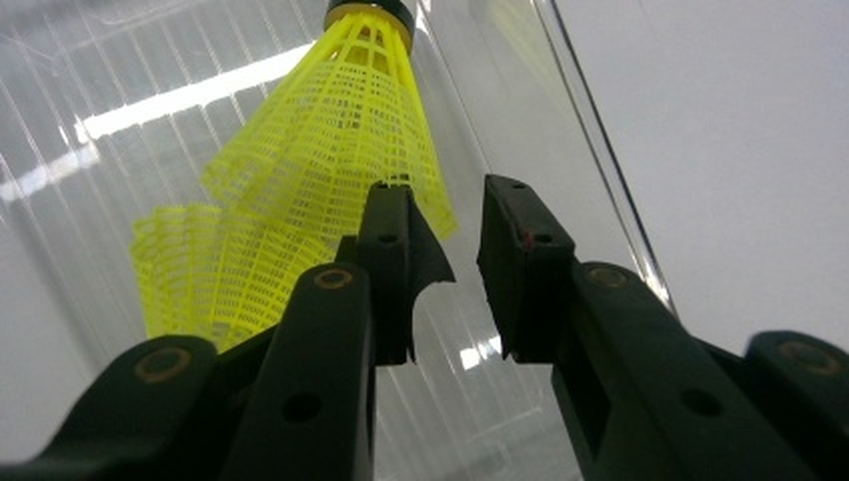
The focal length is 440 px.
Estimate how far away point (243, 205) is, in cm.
11.7
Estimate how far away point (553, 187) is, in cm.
15.8
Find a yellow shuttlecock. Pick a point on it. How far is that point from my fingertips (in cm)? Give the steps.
Where the fingertips would meet: pixel (444, 221), depth ~ 10.8 cm
Yellow shuttlecock: pixel (335, 135), depth ~ 10.9 cm
Forward = object depth - fingertip depth = 10.9 - 10.8 = 0.1 cm
Right of the fingertips ~ -2.7 cm
Down from the fingertips ~ -2.2 cm
Straight-line distance = sqrt(forward**2 + right**2 + down**2) = sqrt(0.1**2 + (-2.7)**2 + (-2.2)**2) = 3.5 cm
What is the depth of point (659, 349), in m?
0.062
